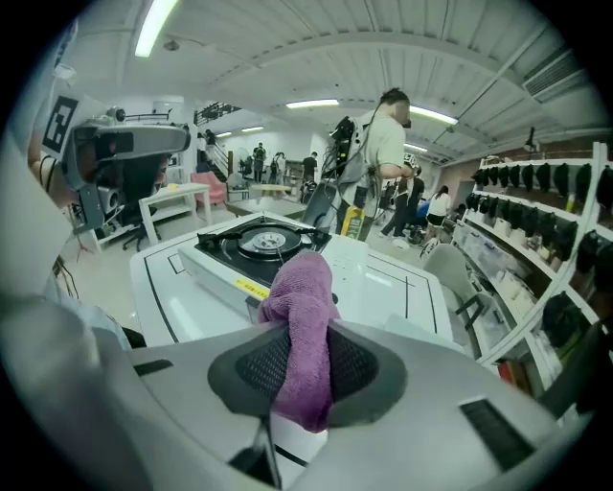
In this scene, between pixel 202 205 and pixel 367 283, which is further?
pixel 202 205

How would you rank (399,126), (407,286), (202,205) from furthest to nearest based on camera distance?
1. (202,205)
2. (399,126)
3. (407,286)

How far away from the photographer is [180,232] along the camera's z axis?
1924mm

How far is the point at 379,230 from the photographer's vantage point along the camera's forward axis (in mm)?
3250

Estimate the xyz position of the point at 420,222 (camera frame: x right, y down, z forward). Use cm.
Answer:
(263.7, -61.1, 294.6)

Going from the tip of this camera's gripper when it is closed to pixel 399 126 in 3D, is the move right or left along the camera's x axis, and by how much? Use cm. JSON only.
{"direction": "right", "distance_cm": 51.6}

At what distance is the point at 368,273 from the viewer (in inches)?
15.49

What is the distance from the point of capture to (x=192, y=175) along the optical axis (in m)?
2.488

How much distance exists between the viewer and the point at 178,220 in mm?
2279

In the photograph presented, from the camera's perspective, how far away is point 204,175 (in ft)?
8.968

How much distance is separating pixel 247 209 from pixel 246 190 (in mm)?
2462

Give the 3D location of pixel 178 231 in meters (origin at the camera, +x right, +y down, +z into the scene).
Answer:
(-2.236, -0.286, 1.935)

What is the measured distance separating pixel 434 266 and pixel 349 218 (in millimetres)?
835

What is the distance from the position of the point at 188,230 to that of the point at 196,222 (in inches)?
8.78

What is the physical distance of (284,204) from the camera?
1.403 meters

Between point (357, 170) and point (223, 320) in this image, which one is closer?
point (223, 320)

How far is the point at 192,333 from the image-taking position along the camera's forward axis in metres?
0.186

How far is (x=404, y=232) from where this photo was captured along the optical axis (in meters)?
3.099

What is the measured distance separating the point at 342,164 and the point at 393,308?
2.619 feet

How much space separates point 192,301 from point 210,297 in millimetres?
40

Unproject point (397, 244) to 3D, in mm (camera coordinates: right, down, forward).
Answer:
(1101, -56, 1665)

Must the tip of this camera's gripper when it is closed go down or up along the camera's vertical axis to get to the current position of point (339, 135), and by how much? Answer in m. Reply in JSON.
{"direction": "up", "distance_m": 0.735}

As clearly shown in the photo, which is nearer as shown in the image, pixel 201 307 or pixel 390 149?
pixel 201 307

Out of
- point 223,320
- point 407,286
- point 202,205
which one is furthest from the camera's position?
point 202,205

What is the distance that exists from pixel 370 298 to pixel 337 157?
82.4cm

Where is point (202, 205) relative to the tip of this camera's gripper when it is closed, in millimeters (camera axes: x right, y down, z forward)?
(-2614, -1089, 2842)

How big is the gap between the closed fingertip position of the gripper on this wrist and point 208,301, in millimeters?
248
